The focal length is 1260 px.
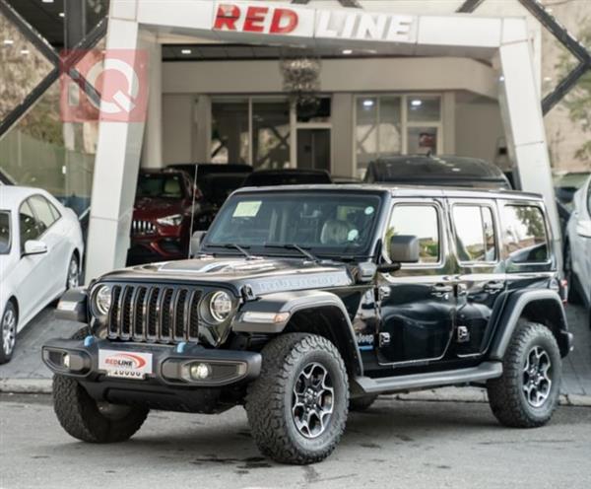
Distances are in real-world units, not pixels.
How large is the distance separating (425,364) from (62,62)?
10.2 m

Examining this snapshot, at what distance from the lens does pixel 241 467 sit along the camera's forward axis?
7.51m

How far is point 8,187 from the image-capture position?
45.9 feet

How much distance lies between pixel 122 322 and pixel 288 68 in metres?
24.7

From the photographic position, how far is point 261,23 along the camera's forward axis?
50.8 ft

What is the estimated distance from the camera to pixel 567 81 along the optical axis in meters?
17.3

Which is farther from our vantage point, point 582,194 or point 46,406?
point 582,194

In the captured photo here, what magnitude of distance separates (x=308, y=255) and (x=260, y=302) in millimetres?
1107

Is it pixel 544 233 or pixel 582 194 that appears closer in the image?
pixel 544 233

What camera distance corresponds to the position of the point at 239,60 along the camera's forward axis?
33.2 metres

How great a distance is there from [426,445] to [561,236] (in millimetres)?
8820

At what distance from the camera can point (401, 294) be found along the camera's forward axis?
335 inches

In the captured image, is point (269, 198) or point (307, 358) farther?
point (269, 198)

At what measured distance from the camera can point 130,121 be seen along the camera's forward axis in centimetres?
1548

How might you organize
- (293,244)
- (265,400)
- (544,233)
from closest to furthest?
(265,400) → (293,244) → (544,233)

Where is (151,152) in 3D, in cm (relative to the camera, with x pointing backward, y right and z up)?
(-2900, -333, 212)

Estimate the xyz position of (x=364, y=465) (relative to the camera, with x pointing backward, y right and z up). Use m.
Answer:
(-7.66, 0.42, -1.35)

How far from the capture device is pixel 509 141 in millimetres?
16281

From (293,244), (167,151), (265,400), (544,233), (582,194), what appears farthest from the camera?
(167,151)

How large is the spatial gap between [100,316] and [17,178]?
10.4m

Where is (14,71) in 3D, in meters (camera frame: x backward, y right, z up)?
(-17.75, -3.97, 2.44)

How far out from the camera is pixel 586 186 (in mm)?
14672

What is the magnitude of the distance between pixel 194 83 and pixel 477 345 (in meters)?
25.4
